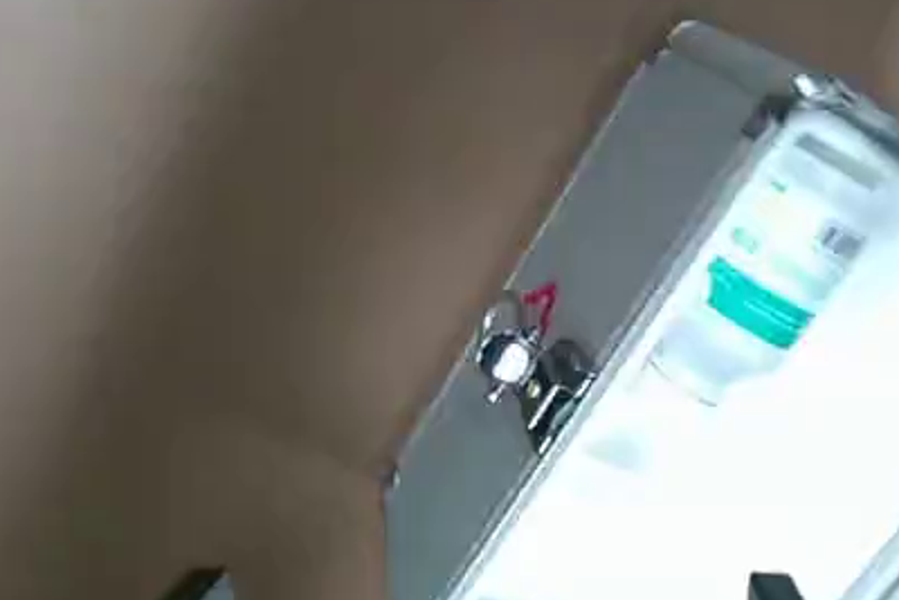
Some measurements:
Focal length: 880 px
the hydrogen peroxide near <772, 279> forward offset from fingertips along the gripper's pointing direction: 11 cm
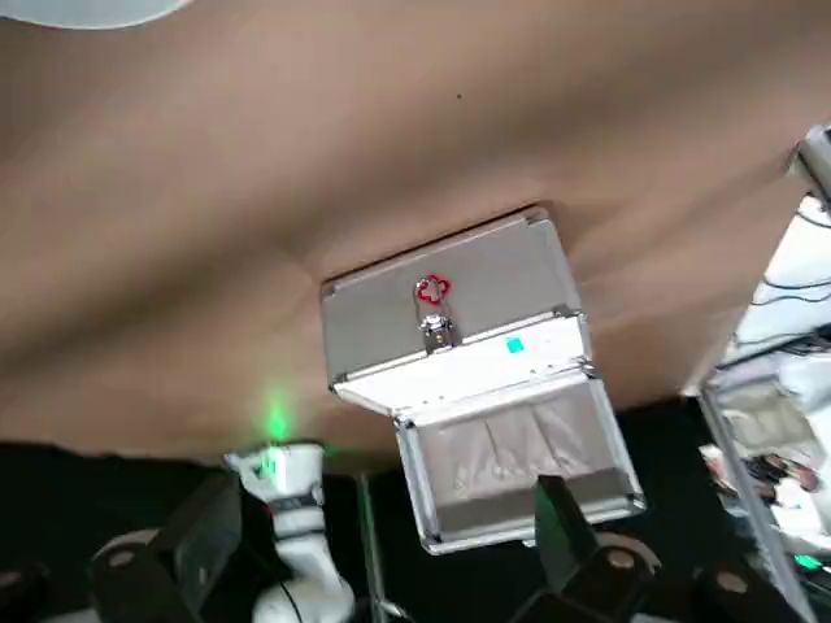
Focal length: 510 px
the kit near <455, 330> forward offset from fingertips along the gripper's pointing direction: 31 cm
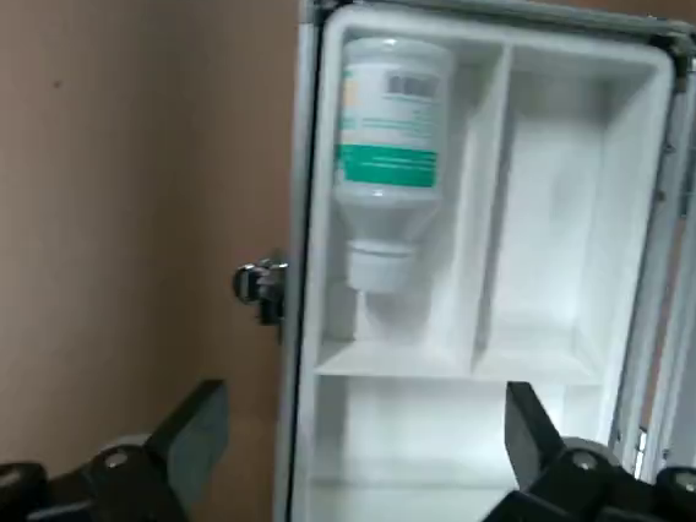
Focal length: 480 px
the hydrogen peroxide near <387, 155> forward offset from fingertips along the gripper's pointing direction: 3 cm
